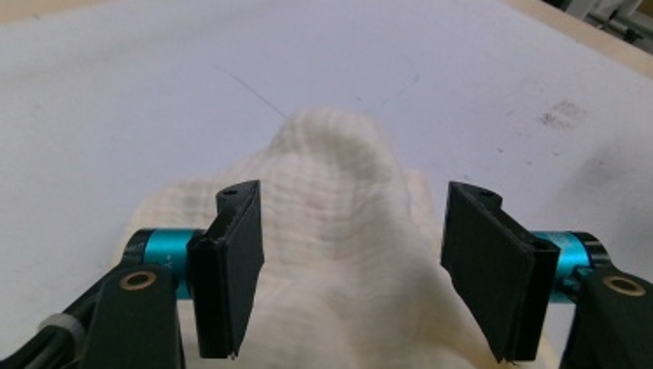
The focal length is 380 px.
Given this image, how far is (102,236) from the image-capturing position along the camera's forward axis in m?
0.17

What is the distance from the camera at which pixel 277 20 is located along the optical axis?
31.2 centimetres

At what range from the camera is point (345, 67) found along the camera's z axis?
28.6 cm

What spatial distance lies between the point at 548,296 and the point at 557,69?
1.111ft

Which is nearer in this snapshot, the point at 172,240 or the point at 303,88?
the point at 172,240

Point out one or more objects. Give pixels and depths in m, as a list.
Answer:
- cloth (340, 245): 0.174 m
- white mat (77, 114): 0.209 m

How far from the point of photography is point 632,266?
8.27 inches

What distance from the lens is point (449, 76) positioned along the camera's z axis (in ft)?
0.99

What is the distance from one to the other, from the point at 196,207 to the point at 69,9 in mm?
208

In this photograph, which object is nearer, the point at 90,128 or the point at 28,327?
the point at 28,327

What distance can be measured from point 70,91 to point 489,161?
0.849ft

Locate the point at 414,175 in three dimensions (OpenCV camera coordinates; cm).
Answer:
(4.9, -0.5, 21.7)

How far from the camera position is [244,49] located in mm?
278

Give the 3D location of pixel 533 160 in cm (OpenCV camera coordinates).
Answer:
(13.7, -1.6, 25.4)

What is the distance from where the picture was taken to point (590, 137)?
0.28 meters

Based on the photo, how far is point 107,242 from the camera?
0.16 metres

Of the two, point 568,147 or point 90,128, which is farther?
point 568,147
